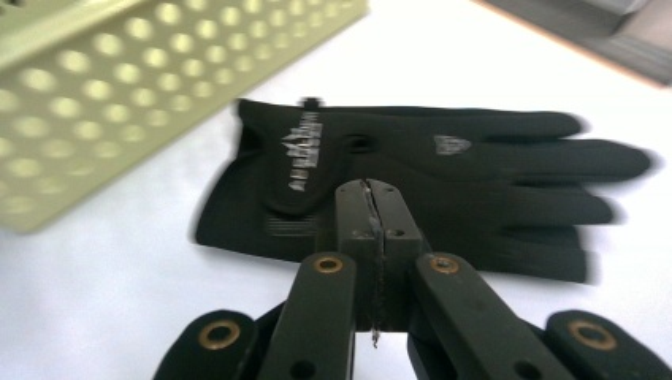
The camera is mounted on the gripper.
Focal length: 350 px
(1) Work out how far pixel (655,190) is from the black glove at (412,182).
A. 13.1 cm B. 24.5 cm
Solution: A
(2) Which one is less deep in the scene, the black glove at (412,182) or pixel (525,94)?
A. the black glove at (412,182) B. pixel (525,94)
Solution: A
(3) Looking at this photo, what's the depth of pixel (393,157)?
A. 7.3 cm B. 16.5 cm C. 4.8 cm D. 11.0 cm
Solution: B
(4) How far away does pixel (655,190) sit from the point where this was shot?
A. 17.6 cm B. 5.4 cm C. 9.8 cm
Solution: A
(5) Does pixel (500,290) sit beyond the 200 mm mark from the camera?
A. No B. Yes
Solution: A
